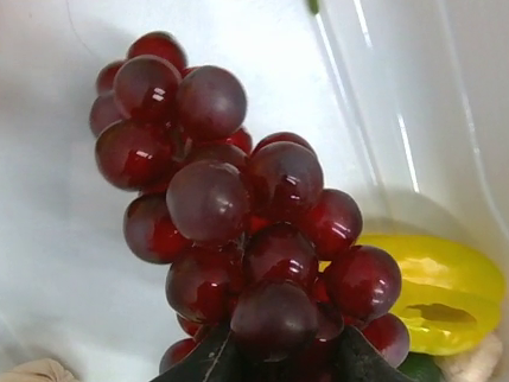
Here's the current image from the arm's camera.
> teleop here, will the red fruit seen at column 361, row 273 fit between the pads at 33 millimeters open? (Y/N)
Y
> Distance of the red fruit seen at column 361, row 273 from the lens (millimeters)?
approx. 131 millimeters
